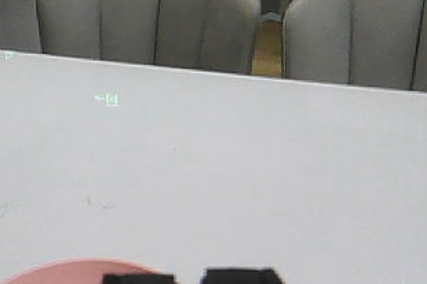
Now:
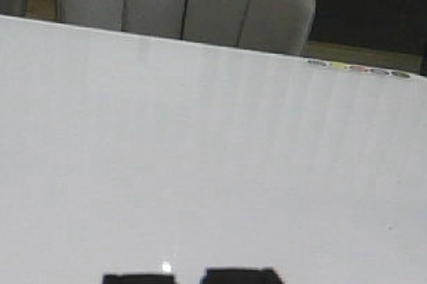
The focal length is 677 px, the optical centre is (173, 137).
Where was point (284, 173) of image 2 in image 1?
out of view
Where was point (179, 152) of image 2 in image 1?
[421, 226]
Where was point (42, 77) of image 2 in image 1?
[274, 142]
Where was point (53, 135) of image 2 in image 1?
[289, 206]
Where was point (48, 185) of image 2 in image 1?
[288, 261]
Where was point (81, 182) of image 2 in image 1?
[320, 259]
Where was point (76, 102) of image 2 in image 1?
[309, 169]
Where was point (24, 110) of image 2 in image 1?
[259, 179]
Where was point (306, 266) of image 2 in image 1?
out of view
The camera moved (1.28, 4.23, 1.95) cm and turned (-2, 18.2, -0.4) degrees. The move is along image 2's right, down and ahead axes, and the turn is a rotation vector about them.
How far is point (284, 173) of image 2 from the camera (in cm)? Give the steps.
Match in image 1: out of view, so can't triangulate
Depth ≈ 59.0 cm
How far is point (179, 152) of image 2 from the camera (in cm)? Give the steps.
Match in image 1: (421, 226)
Lens distortion: small
With the camera's turn undone = (421, 226) rotated by (2, -18.2, 0.4) degrees = (195, 198)
Disparity in y = 198 - 152 = 46 px
Pixels from centre = 198 - 137 = 61 px
Depth = (focal length * move down - pixels from centre * move ahead) / disparity = (677 * 4.23 - 61 * 1.95) / 46 = (2863.71 - 118.95) / 46 = 2744.76 / 46 = 59.7 cm
